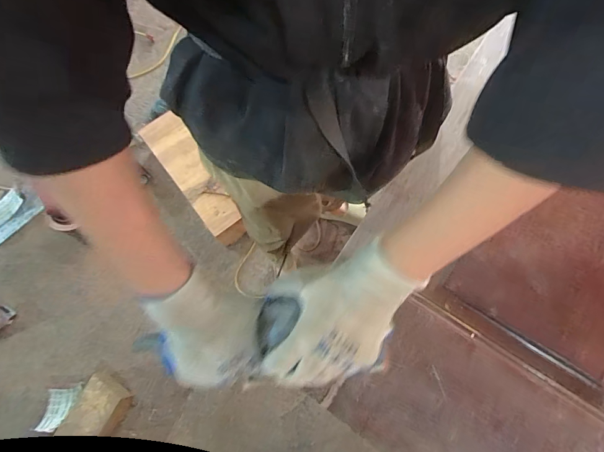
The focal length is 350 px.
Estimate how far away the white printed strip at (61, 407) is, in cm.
111.6
